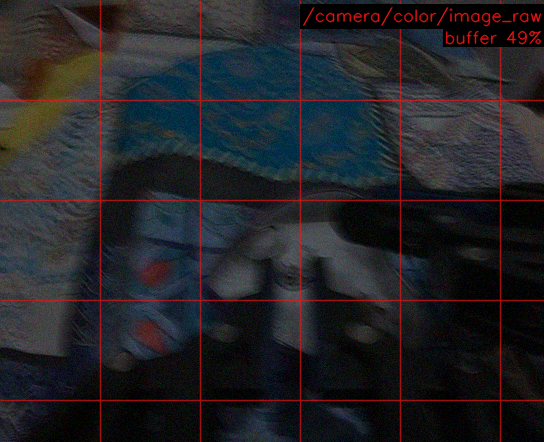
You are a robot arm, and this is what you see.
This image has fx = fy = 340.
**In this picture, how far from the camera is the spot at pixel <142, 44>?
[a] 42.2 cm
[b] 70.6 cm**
a

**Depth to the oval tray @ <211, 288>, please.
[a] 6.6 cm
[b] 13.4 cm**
b

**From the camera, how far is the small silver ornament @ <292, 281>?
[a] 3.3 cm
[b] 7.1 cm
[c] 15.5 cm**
c

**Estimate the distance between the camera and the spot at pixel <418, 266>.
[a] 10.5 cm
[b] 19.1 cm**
b

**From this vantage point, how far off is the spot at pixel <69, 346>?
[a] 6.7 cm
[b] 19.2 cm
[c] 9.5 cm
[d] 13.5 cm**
d

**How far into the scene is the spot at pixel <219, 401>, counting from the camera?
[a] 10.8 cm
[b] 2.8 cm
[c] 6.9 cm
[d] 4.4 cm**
c

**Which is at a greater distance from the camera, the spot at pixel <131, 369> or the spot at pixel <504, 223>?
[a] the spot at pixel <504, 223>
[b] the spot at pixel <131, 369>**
a

